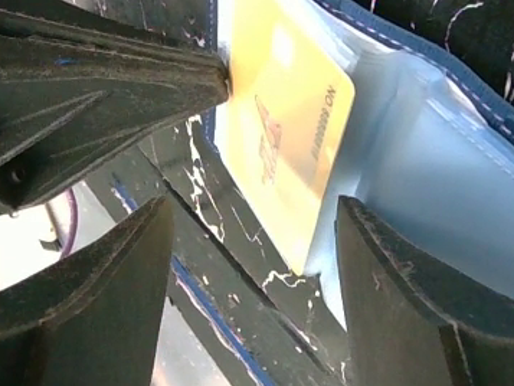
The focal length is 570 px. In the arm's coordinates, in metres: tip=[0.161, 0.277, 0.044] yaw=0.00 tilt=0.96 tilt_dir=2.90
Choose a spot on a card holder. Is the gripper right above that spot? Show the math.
Card holder: pixel (438, 154)
Going straight down, the gripper lands at: (299, 186)
Offset right in the picture: about 0.036 m
Offset up in the picture: about 0.034 m
Picture right, in the arm's axes = (cos(yaw), sin(yaw)) = (cos(0.00), sin(0.00)) = (1.000, 0.000)
Picture up, in the arm's axes = (-sin(yaw), cos(yaw)) = (0.000, 1.000)
Move = offset right * picture right + offset up * picture up = 0.036 * (1.000, 0.000) + 0.034 * (0.000, 1.000) = (0.036, 0.034) m
Goal = tip + move = (0.161, 0.277) + (0.036, 0.034) = (0.197, 0.311) m
Distance to move = sqrt(0.036^2 + 0.034^2) = 0.050 m
Lined up (within 0.02 m)? 0.050 >= 0.02, so no
